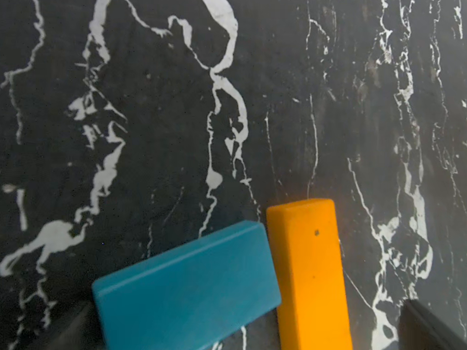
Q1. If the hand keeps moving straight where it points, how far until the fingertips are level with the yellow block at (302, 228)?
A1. 3.7 cm.

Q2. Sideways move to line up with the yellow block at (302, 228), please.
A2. 2.2 cm to the right.

